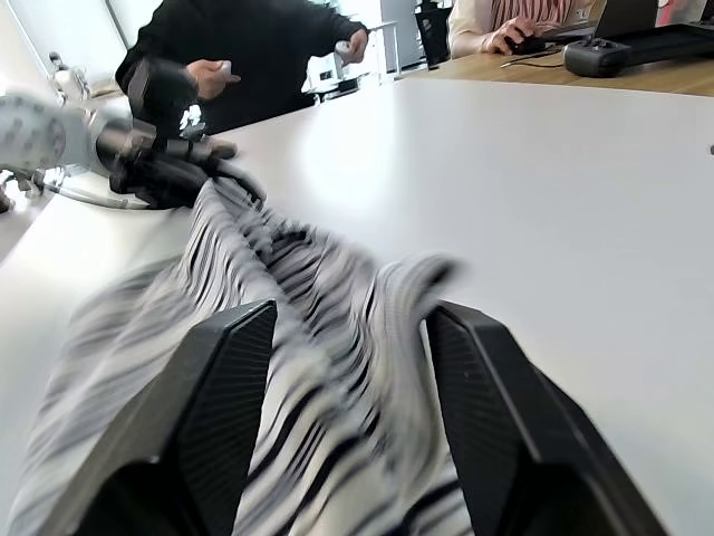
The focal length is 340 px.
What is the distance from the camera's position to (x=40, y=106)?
0.315 m

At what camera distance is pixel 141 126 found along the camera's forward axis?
336 mm

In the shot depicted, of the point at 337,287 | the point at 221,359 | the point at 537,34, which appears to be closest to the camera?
the point at 221,359

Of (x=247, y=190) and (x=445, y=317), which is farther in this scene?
(x=247, y=190)

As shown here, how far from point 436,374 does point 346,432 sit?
0.041 m

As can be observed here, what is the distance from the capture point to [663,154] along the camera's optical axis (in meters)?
0.255

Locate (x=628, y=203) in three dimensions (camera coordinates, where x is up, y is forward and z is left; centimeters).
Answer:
(5.4, 21.4, -17.3)

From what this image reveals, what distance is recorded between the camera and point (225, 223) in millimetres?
257

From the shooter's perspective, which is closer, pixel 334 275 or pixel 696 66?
pixel 334 275

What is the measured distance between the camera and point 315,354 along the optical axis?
132 millimetres

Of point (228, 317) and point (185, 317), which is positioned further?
point (185, 317)

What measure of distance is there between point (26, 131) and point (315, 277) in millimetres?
321

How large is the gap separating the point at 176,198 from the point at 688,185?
42.9 cm

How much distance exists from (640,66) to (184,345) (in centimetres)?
67.0

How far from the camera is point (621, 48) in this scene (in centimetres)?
44.5

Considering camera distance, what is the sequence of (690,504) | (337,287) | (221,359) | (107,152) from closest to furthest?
(221,359)
(690,504)
(337,287)
(107,152)

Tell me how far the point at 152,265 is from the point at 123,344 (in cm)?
9.2

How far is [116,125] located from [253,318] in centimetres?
38.4

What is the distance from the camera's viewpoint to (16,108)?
298 mm

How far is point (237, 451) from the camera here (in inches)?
2.79

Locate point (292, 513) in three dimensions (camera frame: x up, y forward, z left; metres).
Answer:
(-0.068, 0.103, 0.019)

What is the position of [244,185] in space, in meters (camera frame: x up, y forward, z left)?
(0.109, 0.361, 0.117)

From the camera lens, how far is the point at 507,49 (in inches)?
29.96
